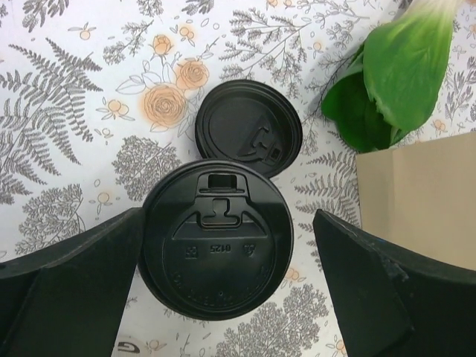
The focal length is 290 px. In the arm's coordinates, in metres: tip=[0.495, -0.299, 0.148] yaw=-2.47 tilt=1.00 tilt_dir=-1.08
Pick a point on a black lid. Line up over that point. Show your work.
Black lid: at (217, 248)
Spot straight below the gripper: (225, 216)
Error right in the picture: about -0.004 m
Error up in the picture: about -0.017 m
Picture right, in the arm's axes = (cos(yaw), sin(yaw)) = (cos(-2.47), sin(-2.47)) = (-0.783, -0.622)
Picture up, in the arm's axes = (-sin(yaw), cos(yaw)) = (0.622, -0.783)
Move = error right * picture right + error up * picture up = -0.004 * (-0.783, -0.622) + (-0.017) * (0.622, -0.783) = (-0.007, 0.016) m
Goal = tip + move = (0.495, -0.299) + (-0.007, 0.016) = (0.488, -0.283) m
Length of the move = sqrt((-0.007)^2 + 0.016^2) = 0.017 m
Lined up before moving (within 0.02 m)? 0.017 < 0.02, so yes
